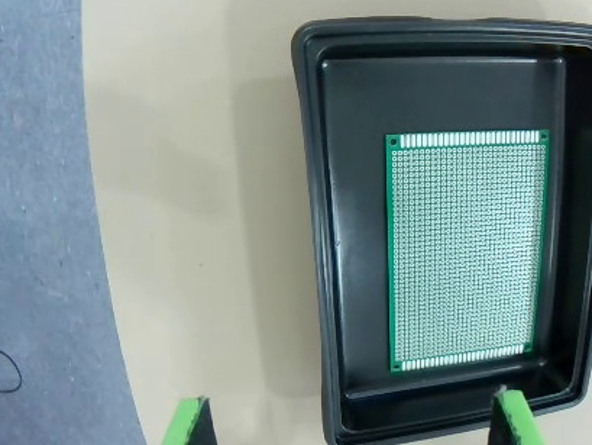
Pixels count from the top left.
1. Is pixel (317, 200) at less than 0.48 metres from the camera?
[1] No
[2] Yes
2
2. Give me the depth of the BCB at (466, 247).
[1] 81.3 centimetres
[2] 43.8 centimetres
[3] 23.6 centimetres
3
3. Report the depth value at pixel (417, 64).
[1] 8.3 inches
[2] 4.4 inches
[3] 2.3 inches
1
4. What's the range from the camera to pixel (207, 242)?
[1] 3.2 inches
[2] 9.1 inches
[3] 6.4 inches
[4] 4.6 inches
2
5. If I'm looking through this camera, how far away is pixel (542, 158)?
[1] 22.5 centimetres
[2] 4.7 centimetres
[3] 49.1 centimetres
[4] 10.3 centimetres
1
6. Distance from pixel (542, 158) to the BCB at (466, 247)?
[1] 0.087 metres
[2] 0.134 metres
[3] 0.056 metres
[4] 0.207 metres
3
